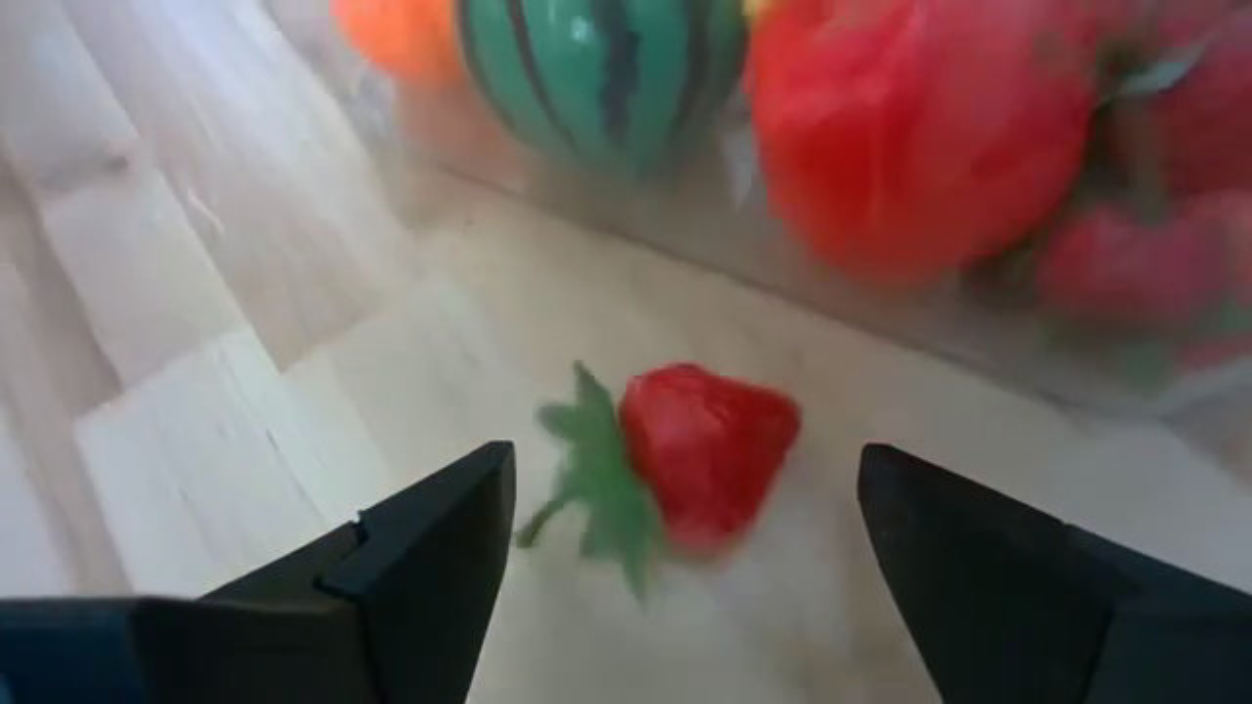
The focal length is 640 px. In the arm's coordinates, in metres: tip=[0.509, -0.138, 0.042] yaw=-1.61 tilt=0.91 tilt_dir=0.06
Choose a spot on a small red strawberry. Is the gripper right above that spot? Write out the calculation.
Small red strawberry: at (675, 458)
Where the gripper would land: (690, 473)
Error right in the image ≈ -0.003 m
Error up in the image ≈ 0.003 m
Image right, in the arm's axes = (cos(yaw), sin(yaw)) = (cos(-1.61), sin(-1.61)) = (-0.039, -0.999)
Image up, in the arm's axes = (-sin(yaw), cos(yaw)) = (0.999, -0.039)
Move = error right × image right + error up × image up = -0.003 × (-0.039, -0.999) + 0.003 × (0.999, -0.039) = (0.003, 0.003) m
Goal = tip + move = (0.509, -0.138) + (0.003, 0.003) = (0.512, -0.135) m
Distance to move = √(0.003² + 0.003²) = 0.004 m
Lined up (within 0.02 m)? 0.004 < 0.02, so yes
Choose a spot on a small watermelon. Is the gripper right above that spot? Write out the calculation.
Small watermelon: at (607, 75)
Where the gripper would land: (690, 473)
Error right in the image ≈ -0.010 m
Error up in the image ≈ 0.061 m
Image right, in the arm's axes = (cos(yaw), sin(yaw)) = (cos(-1.61), sin(-1.61)) = (-0.039, -0.999)
Image up, in the arm's axes = (-sin(yaw), cos(yaw)) = (0.999, -0.039)
Move = error right × image right + error up × image up = -0.010 × (-0.039, -0.999) + 0.061 × (0.999, -0.039) = (0.061, 0.008) m
Goal = tip + move = (0.509, -0.138) + (0.061, 0.008) = (0.570, -0.130) m
Distance to move = √(0.061² + 0.008²) = 0.062 m
Lined up (within 0.02 m)? 0.062 ≥ 0.02, so no
